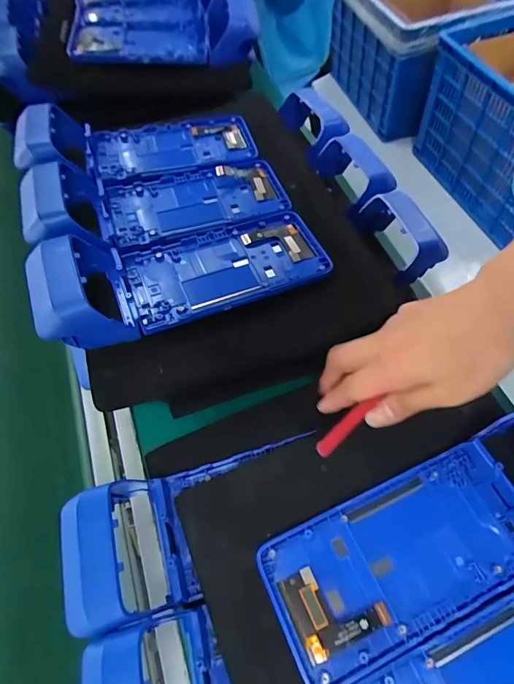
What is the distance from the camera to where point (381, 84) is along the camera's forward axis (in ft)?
5.25

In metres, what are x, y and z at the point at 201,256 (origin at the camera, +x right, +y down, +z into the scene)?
(-0.047, -0.072, 0.347)

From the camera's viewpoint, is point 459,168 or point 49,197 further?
point 459,168

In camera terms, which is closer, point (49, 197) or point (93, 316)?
point (93, 316)

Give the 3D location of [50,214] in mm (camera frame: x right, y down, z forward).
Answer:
(-157, -97, 313)

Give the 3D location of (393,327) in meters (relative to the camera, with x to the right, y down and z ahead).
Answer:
(0.089, -0.009, 0.270)

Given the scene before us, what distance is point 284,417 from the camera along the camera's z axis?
0.35 m

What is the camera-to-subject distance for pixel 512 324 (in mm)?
226

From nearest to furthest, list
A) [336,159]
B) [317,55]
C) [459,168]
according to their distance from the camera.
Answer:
[336,159] < [317,55] < [459,168]

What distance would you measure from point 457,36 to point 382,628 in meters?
1.76

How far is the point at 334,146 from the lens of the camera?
430 mm

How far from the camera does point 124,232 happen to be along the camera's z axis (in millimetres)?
358

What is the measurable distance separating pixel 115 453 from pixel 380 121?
1799 millimetres

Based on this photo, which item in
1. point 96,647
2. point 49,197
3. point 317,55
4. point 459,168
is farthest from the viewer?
point 459,168

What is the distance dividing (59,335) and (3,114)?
369mm

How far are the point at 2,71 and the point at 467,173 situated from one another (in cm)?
144.3

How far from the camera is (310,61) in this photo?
1.08m

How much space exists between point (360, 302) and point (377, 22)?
1839 mm

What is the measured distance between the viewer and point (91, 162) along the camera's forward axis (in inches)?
15.28

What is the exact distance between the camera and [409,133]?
1695mm

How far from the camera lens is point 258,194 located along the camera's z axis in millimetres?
391

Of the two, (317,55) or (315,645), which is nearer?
(315,645)

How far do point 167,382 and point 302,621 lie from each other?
16.9 centimetres
